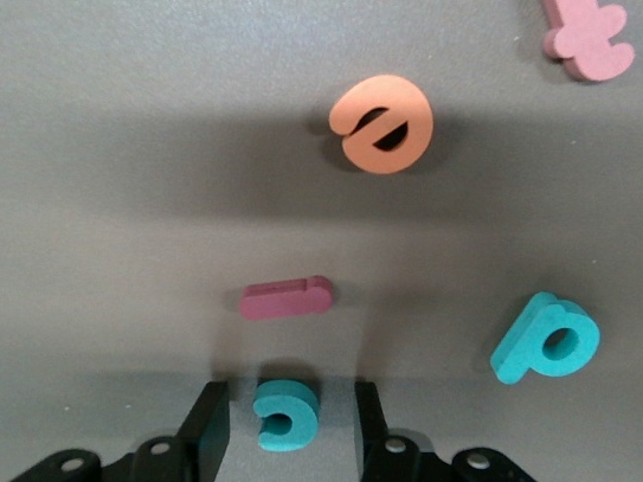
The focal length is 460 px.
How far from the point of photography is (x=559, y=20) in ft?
0.364

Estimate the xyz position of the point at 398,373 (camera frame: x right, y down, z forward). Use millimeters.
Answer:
(26, 45, 155)

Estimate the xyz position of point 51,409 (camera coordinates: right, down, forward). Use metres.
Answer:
(-0.095, 0.059, 0.161)

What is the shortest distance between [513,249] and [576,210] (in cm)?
2.1

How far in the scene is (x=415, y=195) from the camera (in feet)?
0.436

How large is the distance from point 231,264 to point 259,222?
17 mm

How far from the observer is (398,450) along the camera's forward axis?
11.4cm

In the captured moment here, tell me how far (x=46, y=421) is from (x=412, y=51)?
0.172 m

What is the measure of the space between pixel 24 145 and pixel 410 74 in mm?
109

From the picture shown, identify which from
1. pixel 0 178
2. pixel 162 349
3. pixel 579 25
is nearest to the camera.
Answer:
pixel 579 25

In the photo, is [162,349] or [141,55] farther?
[162,349]

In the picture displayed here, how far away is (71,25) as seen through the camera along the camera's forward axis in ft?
0.382

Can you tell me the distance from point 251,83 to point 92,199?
0.190 feet

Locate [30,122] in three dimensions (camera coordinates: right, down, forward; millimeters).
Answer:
(-81, -33, 125)

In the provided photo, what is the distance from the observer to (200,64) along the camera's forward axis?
12.0cm

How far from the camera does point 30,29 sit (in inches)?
4.60

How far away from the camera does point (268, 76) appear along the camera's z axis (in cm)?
12.1

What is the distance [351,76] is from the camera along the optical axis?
0.397 ft

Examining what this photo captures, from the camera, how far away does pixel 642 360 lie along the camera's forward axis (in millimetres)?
153

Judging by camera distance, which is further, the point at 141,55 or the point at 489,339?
the point at 489,339

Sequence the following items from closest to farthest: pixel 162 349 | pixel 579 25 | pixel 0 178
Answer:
pixel 579 25
pixel 0 178
pixel 162 349

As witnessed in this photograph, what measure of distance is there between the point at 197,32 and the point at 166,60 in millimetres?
11

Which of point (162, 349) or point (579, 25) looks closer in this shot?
point (579, 25)
